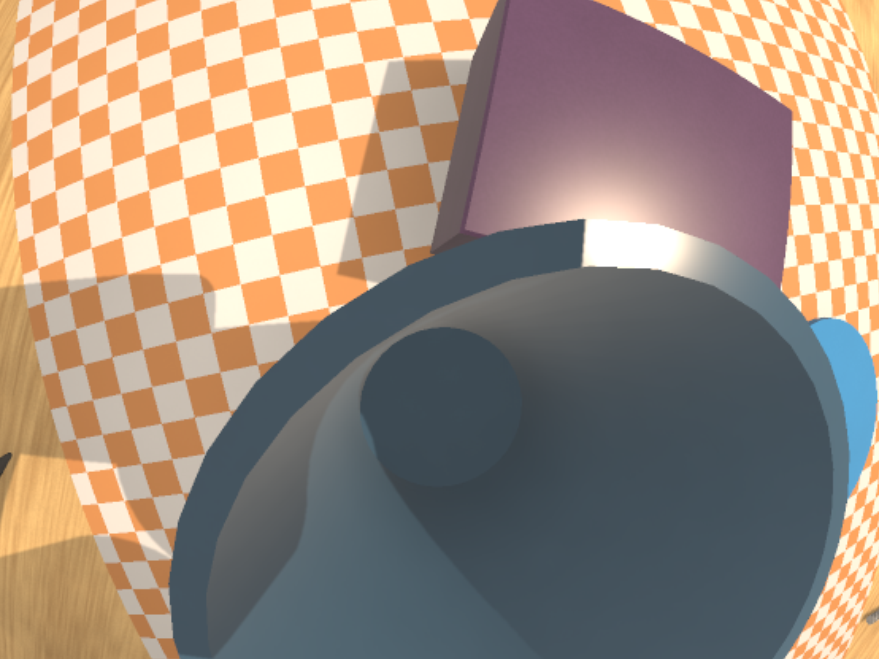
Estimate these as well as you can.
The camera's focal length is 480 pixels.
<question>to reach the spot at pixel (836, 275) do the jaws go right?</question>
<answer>yes</answer>
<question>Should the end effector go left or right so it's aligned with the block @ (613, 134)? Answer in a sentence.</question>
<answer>The side of the gripper that the block @ (613, 134) is on is the right.</answer>
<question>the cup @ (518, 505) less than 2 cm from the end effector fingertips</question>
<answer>no</answer>
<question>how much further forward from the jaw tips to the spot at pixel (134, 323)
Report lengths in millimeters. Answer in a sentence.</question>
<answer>Along the gripper's pointing direction, the spot at pixel (134, 323) lies ahead of the fingertips by 7 mm.</answer>
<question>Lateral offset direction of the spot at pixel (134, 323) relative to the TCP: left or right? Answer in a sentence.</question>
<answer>The spot at pixel (134, 323) lies to the gripper's left.</answer>
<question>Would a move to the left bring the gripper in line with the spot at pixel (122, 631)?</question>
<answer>yes</answer>
